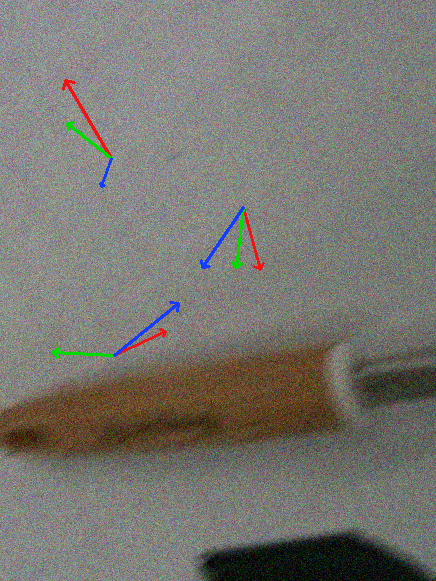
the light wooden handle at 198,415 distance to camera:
168 mm
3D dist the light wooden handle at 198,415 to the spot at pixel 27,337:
78 mm
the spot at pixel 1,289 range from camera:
227 mm
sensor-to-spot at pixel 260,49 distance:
183 mm
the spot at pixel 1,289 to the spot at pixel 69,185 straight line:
43 mm
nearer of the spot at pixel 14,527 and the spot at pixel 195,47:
the spot at pixel 195,47
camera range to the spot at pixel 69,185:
214 mm
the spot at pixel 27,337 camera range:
221 mm
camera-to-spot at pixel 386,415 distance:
159 mm
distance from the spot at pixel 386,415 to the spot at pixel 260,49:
97 mm
